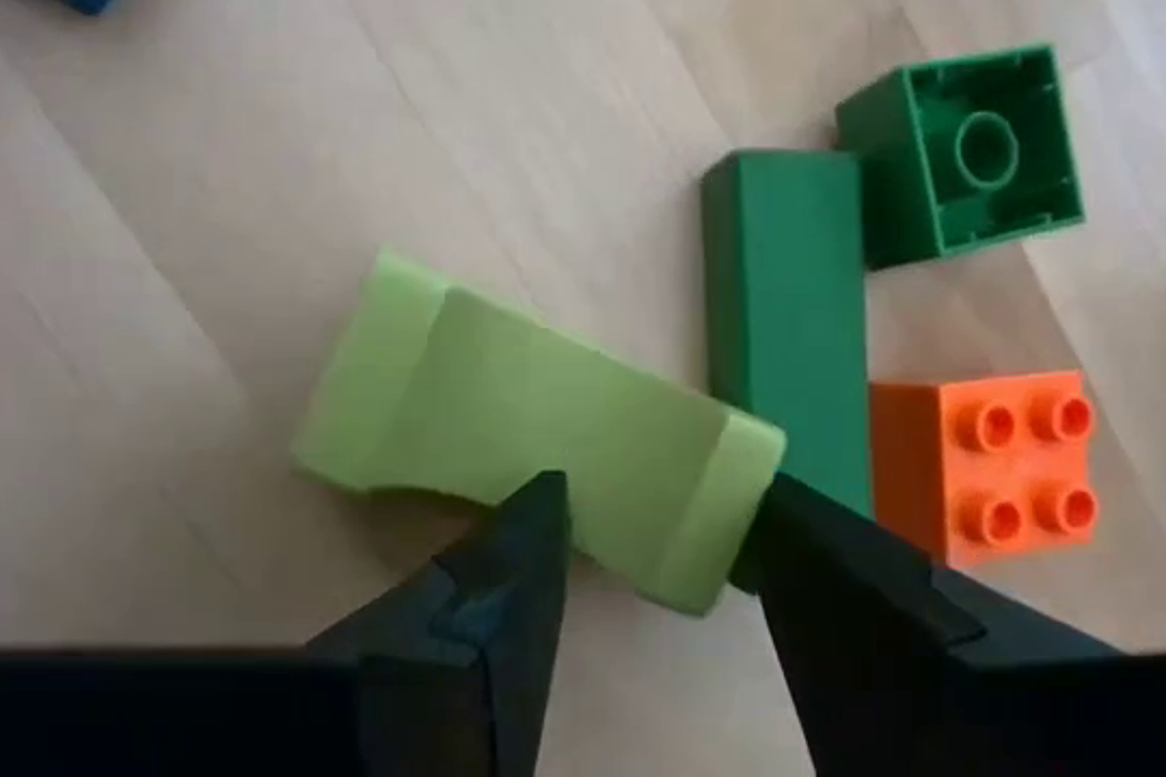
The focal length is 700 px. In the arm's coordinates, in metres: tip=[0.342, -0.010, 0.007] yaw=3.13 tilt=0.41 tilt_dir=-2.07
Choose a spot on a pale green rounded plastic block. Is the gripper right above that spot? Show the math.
Pale green rounded plastic block: at (536, 450)
Where the gripper would land: (671, 509)
Offset right in the image ~ -0.021 m
Offset up in the image ~ 0.010 m
Image right, in the arm's axes = (cos(yaw), sin(yaw)) = (cos(3.13), sin(3.13)) = (-1.000, 0.012)
Image up, in the arm's axes = (-sin(yaw), cos(yaw)) = (-0.012, -1.000)
Move = offset right * image right + offset up * image up = -0.021 * (-1.000, 0.012) + 0.010 * (-0.012, -1.000) = (0.021, -0.010) m
Target = tip + move = (0.342, -0.010) + (0.021, -0.010) = (0.363, -0.020) m
Length of the move = sqrt(0.021**2 + (-0.010)**2) = 0.023 m
Lined up (within 0.02 m)? 0.023 >= 0.02, so no
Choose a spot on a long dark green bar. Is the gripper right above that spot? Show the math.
Long dark green bar: at (787, 324)
Where the gripper would land: (671, 509)
Offset right in the image ~ 0.021 m
Offset up in the image ~ 0.029 m
Image right, in the arm's axes = (cos(yaw), sin(yaw)) = (cos(3.13), sin(3.13)) = (-1.000, 0.012)
Image up, in the arm's axes = (-sin(yaw), cos(yaw)) = (-0.012, -1.000)
Move = offset right * image right + offset up * image up = 0.021 * (-1.000, 0.012) + 0.029 * (-0.012, -1.000) = (-0.021, -0.029) m
Target = tip + move = (0.342, -0.010) + (-0.021, -0.029) = (0.321, -0.039) m
Length of the move = sqrt((-0.021)**2 + (-0.029)**2) = 0.036 m
Lined up (within 0.02 m)? 0.036 >= 0.02, so no
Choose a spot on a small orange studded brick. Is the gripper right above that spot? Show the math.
Small orange studded brick: at (983, 467)
Where the gripper would land: (671, 509)
Offset right in the image ~ 0.057 m
Offset up in the image ~ 0.005 m
Image right, in the arm's axes = (cos(yaw), sin(yaw)) = (cos(3.13), sin(3.13)) = (-1.000, 0.012)
Image up, in the arm's axes = (-sin(yaw), cos(yaw)) = (-0.012, -1.000)
Move = offset right * image right + offset up * image up = 0.057 * (-1.000, 0.012) + 0.005 * (-0.012, -1.000) = (-0.057, -0.004) m
Target = tip + move = (0.342, -0.010) + (-0.057, -0.004) = (0.285, -0.014) m
Length of the move = sqrt((-0.057)**2 + (-0.004)**2) = 0.057 m
Lined up (within 0.02 m)? 0.057 >= 0.02, so no
